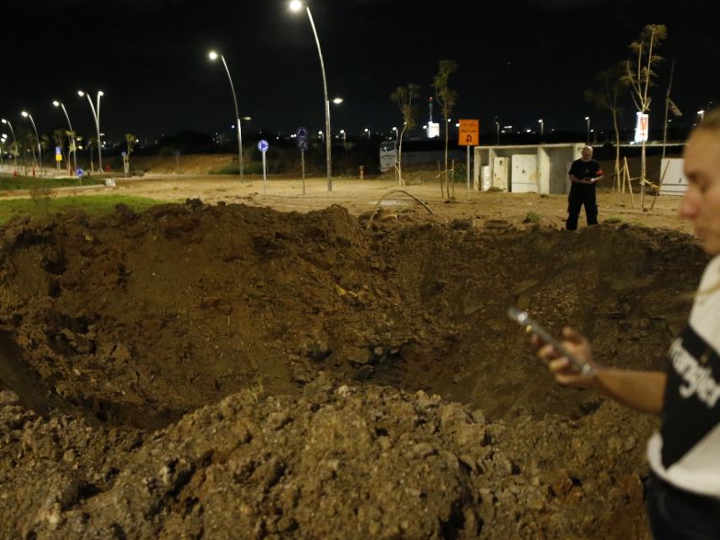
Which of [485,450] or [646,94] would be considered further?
[646,94]

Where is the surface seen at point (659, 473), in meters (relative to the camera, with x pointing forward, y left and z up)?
(1.63, -0.68, -0.46)

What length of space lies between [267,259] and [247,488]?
7469mm

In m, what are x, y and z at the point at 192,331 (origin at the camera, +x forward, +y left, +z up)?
(9.38, 2.24, -0.82)

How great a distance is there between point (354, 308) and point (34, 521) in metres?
6.76

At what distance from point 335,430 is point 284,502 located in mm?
523

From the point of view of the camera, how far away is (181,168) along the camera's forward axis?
74177 mm

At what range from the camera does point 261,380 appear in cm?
825

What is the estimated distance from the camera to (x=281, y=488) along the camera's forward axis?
384 centimetres

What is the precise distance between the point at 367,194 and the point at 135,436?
22.1 metres

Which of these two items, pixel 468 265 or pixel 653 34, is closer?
pixel 468 265

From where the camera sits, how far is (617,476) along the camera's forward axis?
155 inches

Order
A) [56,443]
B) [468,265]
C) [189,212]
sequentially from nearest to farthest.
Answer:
1. [56,443]
2. [468,265]
3. [189,212]

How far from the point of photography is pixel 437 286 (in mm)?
10589

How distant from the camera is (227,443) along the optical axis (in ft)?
13.9

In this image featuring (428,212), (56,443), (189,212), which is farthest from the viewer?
(428,212)

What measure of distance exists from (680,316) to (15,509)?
19.7ft

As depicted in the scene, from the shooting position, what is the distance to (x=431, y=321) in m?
9.77

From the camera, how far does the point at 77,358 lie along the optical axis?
26.7 feet

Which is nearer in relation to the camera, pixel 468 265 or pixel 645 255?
pixel 645 255

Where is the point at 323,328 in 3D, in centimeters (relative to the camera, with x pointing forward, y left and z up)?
(966, 51, -80)

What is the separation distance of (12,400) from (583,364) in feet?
16.3

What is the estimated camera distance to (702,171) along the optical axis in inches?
57.5
